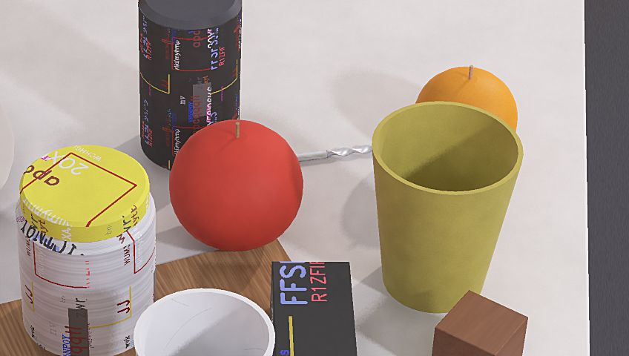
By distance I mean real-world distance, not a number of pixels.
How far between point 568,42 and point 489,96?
0.592 feet

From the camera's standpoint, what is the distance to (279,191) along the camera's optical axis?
1161 millimetres

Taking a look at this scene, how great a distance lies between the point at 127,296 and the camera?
1095 millimetres

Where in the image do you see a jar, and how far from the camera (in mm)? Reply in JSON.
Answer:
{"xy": [85, 250], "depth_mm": 1063}

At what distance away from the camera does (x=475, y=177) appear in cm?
117.9

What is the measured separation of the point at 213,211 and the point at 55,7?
12.63 inches

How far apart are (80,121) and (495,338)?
14.19 inches

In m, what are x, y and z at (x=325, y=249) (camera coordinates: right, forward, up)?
(0.007, 1.211, -0.045)

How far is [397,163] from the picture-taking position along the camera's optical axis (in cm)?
117.0

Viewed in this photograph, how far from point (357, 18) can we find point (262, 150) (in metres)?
0.281

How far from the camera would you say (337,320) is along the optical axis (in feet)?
3.619

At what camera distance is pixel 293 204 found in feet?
3.852

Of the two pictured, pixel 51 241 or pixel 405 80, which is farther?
pixel 405 80

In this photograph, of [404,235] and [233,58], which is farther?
[233,58]

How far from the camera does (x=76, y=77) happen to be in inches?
52.89

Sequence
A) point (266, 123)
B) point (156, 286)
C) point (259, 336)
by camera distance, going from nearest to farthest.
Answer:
point (259, 336), point (156, 286), point (266, 123)

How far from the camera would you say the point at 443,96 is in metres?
1.246

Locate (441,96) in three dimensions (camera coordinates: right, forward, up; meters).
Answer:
(0.083, 1.247, 0.054)
